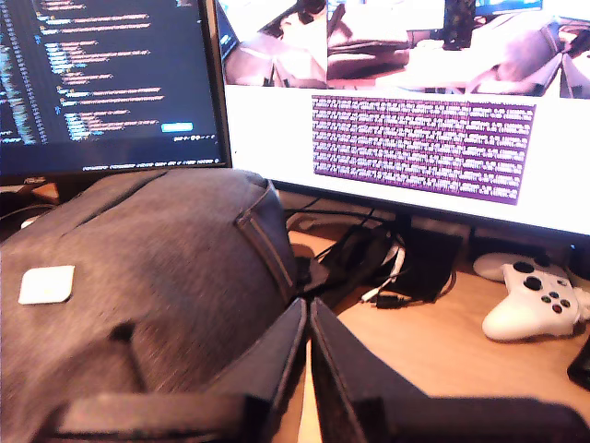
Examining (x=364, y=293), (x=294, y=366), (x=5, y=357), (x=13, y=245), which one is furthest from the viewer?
(x=364, y=293)

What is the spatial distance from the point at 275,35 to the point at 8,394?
19.32 inches

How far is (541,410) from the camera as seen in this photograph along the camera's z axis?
55 mm

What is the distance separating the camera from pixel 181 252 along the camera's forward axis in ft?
1.24

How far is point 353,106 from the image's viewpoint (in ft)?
1.77

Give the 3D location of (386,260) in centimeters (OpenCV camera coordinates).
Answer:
(12.2, 5.3, 59.5)

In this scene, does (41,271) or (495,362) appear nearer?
(41,271)

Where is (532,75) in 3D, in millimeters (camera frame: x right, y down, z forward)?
(232, -149, 421)

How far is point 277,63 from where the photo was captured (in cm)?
57.6

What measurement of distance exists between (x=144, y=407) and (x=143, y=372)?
0.27 m

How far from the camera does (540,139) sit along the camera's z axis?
438mm

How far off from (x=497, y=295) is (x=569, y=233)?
0.453 feet

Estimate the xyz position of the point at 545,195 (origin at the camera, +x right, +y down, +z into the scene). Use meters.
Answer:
(0.265, -0.031, 0.456)

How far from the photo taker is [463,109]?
0.47m

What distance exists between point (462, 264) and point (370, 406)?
2.004 feet

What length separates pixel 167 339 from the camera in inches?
12.12

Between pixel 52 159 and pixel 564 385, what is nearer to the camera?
pixel 564 385

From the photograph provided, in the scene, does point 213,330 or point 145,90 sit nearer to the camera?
point 213,330

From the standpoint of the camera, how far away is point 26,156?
0.69 m

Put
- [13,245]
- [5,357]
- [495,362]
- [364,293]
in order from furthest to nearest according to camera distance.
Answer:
[364,293] → [495,362] → [13,245] → [5,357]

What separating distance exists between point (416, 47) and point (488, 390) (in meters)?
0.38

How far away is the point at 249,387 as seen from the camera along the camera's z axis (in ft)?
0.26

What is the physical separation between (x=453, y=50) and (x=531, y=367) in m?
0.35
